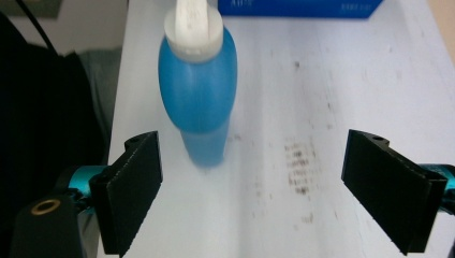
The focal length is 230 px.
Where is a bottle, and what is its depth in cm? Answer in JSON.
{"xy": [197, 53], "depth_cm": 13.0}
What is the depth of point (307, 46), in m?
0.355
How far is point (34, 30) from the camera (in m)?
1.087
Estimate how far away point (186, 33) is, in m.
0.124
